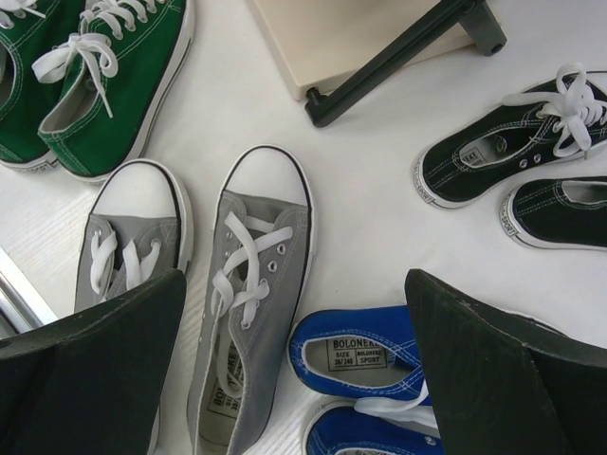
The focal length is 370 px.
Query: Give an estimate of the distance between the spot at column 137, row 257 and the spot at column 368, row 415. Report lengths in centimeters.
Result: 20.7
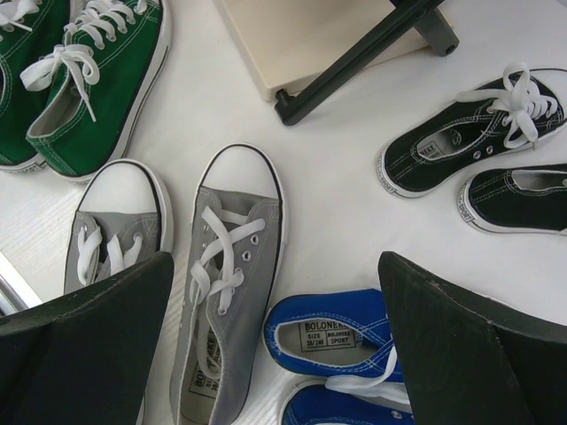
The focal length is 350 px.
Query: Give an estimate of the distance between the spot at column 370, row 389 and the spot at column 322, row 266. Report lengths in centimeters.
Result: 12.1
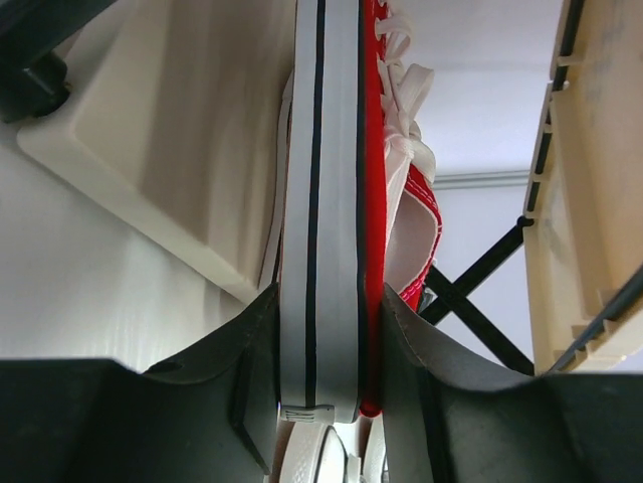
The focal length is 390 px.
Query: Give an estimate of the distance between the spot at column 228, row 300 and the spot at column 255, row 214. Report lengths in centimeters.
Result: 5.8
